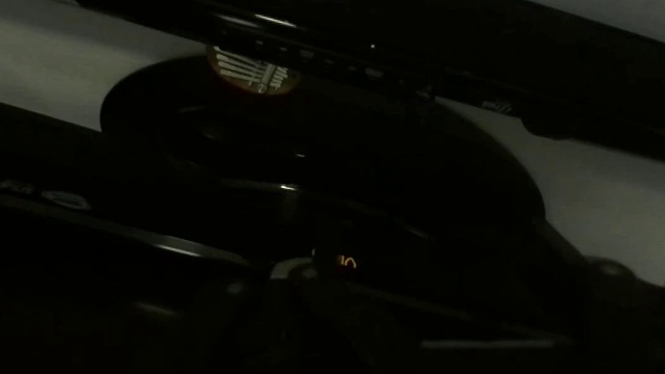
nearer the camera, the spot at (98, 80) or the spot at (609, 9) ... spot at (609, 9)
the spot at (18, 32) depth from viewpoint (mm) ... 356
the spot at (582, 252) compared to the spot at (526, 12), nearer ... spot at (526, 12)
